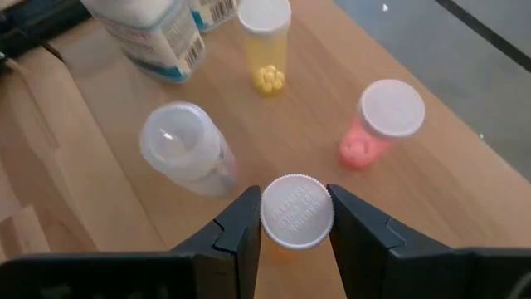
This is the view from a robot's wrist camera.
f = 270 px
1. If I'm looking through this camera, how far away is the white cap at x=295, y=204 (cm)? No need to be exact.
About 9 centimeters
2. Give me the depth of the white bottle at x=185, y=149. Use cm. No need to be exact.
About 11 centimeters
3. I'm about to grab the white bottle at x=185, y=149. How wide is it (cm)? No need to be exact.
About 3 centimeters
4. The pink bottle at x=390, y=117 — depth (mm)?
About 111 millimeters
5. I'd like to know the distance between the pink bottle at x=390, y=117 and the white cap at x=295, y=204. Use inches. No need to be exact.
About 2 inches
